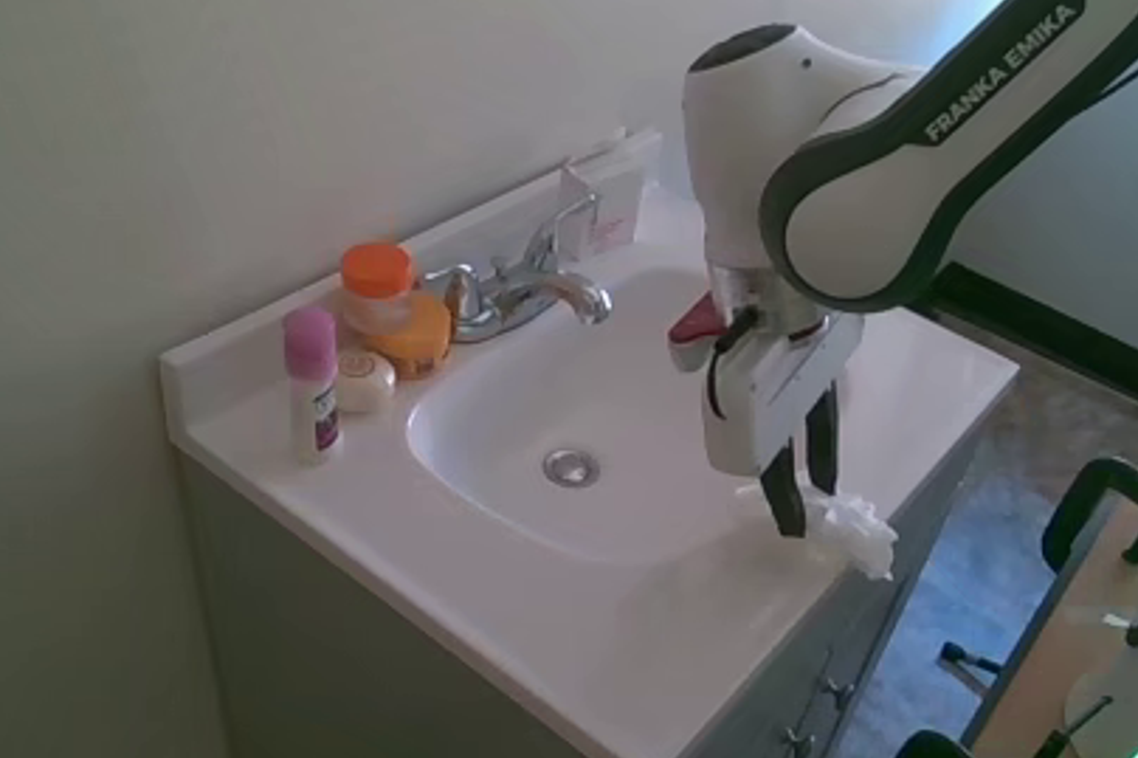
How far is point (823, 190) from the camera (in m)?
0.570
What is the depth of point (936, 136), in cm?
54.0
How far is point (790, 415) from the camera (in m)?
0.757
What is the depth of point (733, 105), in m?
0.649
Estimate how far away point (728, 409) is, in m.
0.708
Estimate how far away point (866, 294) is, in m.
0.590
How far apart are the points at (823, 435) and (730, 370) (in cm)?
16.4
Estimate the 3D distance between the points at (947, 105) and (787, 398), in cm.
25.5
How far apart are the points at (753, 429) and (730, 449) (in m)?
0.020
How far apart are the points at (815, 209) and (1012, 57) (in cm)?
11.5
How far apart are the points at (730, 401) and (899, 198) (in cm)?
18.7
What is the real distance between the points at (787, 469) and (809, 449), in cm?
8.2
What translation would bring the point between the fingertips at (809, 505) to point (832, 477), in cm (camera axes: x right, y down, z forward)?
1.9, -2.1, 1.0
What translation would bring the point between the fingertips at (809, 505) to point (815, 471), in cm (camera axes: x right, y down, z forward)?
0.7, -2.6, 1.6
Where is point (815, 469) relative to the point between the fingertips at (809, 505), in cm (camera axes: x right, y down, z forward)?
0.7, -2.8, 1.4
